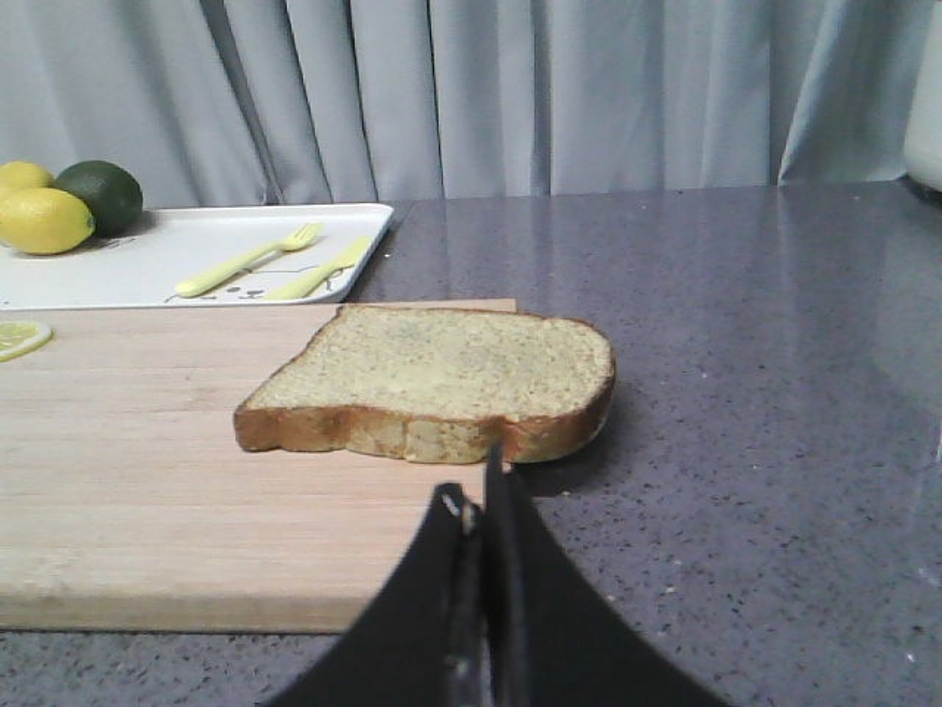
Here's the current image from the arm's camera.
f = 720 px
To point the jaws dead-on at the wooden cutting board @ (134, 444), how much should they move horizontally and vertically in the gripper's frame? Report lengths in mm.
Left by 140 mm, then down by 75 mm.
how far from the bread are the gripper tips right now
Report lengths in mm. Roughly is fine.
184 mm.
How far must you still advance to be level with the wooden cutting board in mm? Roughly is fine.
164 mm.
